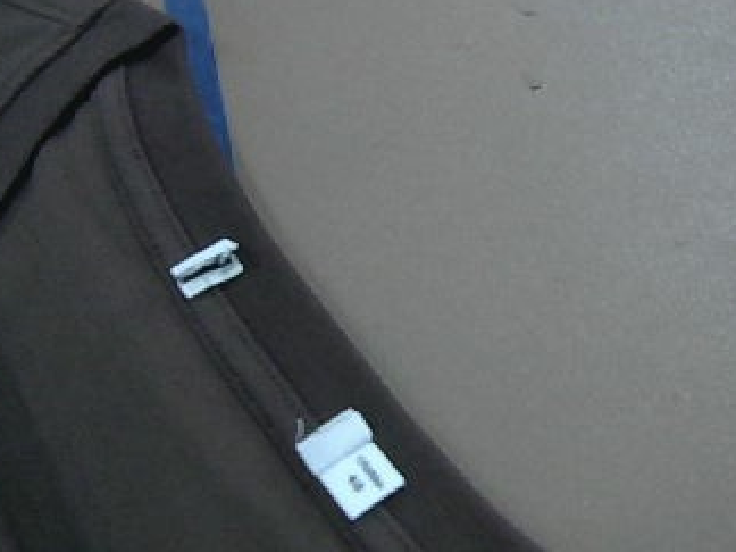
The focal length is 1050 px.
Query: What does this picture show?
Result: A dark garment with two small white labels along its curved edge lies on a plain greyish-beige surface, with a strip of blue near the top.
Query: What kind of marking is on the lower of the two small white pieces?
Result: Small dark printed text
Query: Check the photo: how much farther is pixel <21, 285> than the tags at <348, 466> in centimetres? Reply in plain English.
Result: Pixel <21, 285> is farther from the camera than the tags at <348, 466> by 3.9 cm.
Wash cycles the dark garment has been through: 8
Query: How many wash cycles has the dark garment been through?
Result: 8 wash cycles
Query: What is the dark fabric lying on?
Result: The dark fabric is lying on a plain greyish-beige surface.
